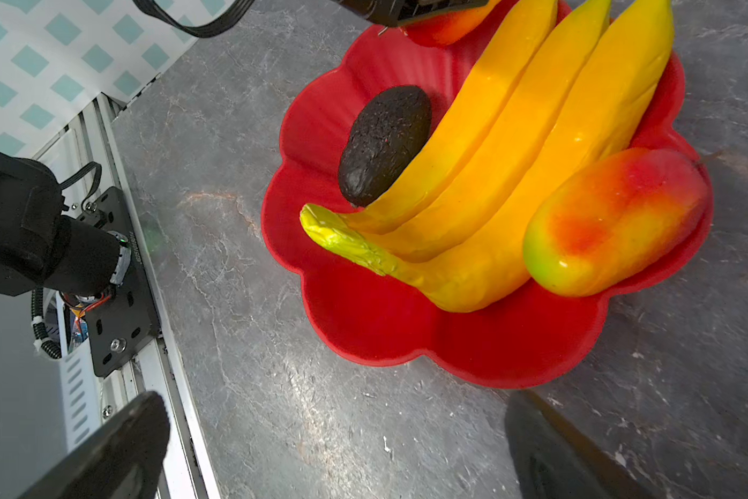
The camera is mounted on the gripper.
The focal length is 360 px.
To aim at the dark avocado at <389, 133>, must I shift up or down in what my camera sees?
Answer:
up
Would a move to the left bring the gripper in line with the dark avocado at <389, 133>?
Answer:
nope
